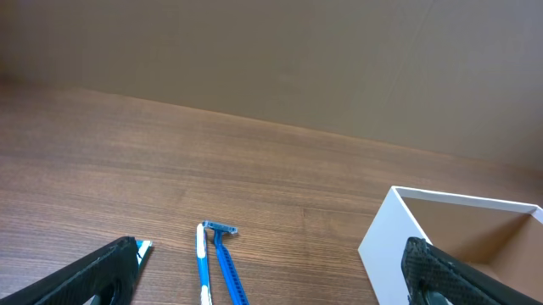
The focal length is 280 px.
Left or right of the claw is the blue disposable razor at x=221, y=229?
left
Would a 69 mm advance of the TCP along its approach vector fall short of the blue disposable razor at x=221, y=229?
yes
